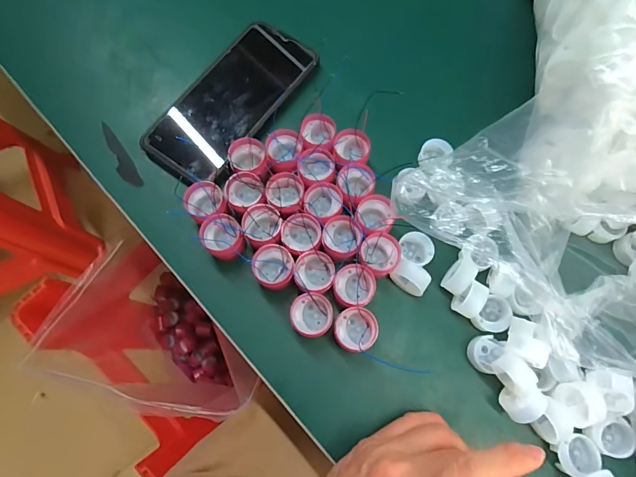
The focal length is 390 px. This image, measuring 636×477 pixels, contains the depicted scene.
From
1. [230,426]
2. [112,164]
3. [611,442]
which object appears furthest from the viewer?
[230,426]

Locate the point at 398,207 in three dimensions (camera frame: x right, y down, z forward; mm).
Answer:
(59, -23, 287)

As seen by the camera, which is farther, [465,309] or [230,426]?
[230,426]

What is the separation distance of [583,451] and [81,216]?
3.911ft

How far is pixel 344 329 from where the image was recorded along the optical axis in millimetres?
275

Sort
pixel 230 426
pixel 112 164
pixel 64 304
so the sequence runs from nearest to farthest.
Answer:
pixel 112 164 < pixel 230 426 < pixel 64 304

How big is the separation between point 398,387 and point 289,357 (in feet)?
0.271

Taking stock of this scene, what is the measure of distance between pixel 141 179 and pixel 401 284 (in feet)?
0.753

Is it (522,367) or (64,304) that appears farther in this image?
(64,304)

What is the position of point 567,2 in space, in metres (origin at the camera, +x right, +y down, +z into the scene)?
(0.175, -0.166, 0.276)

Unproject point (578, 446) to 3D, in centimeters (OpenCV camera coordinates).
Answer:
(17.7, 14.1, 26.6)

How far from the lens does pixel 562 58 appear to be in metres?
0.271

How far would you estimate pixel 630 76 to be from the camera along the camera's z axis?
0.225 m

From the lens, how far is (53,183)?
40.36 inches

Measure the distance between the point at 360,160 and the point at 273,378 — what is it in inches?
7.02

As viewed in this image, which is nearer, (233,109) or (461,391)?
(461,391)

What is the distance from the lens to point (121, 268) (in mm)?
682

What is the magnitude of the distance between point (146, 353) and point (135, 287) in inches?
5.44

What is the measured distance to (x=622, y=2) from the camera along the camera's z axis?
0.770ft

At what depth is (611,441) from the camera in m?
0.266

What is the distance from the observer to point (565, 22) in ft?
0.891

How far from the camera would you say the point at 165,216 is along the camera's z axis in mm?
323

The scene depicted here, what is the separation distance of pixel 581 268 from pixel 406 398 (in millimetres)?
171
